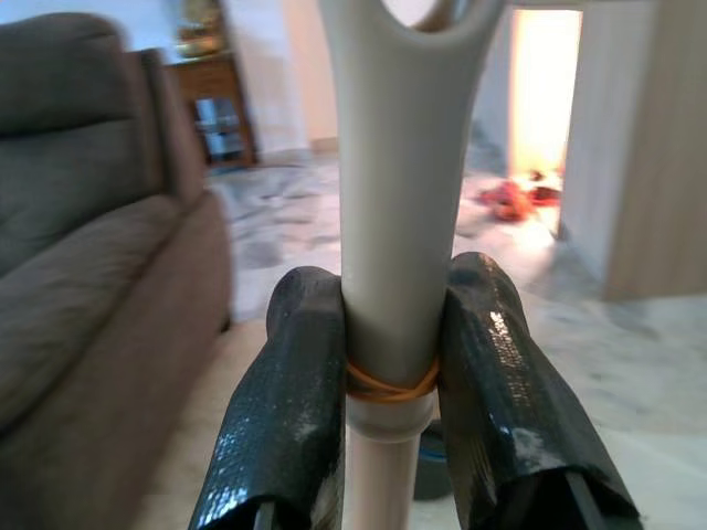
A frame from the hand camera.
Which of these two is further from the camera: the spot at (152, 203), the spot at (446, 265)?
the spot at (152, 203)

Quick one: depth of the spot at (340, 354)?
roughly 2.8 inches

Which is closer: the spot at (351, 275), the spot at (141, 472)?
the spot at (351, 275)

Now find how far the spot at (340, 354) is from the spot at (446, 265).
roughly 1.0 inches

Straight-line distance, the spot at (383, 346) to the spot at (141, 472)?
roughly 38.4 inches

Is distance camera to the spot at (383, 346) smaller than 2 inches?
no

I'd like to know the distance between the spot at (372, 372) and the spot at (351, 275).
roughly 0.8 inches

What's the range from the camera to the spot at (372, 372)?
roughly 3.4 inches

